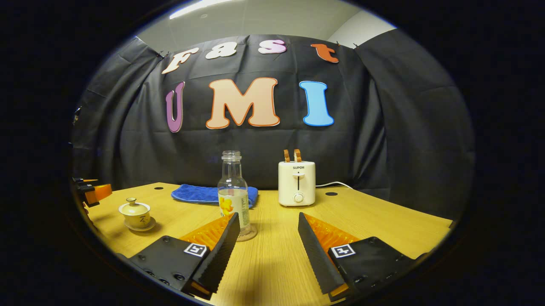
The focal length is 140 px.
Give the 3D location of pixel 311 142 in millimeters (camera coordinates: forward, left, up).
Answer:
(638, -186, 80)

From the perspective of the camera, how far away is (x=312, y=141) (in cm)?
63.8

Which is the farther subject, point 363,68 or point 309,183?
point 363,68

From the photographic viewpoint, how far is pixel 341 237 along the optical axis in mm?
84

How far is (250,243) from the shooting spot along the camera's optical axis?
212 millimetres

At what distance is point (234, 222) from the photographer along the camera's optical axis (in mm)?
121

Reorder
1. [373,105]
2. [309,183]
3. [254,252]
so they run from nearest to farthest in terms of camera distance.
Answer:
[254,252] < [309,183] < [373,105]

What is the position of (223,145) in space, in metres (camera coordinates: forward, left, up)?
(0.641, 0.243, 0.068)

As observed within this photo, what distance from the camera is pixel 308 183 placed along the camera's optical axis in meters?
0.405

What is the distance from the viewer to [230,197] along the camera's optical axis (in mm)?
223

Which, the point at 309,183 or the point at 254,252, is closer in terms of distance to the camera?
the point at 254,252

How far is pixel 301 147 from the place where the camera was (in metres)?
0.640

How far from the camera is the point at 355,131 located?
0.628m

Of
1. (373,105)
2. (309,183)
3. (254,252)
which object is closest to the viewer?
(254,252)

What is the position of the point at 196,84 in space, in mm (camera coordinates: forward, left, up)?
(627, 463, 504)

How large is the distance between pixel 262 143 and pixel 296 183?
30.9 cm

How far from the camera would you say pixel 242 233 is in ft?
0.768

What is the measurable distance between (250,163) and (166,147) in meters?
0.527

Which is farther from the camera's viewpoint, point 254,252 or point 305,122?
point 305,122

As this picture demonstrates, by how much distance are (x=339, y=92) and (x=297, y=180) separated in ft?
2.065

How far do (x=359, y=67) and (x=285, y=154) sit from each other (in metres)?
0.924

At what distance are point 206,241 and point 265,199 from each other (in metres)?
0.443

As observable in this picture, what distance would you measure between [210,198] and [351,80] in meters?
1.018
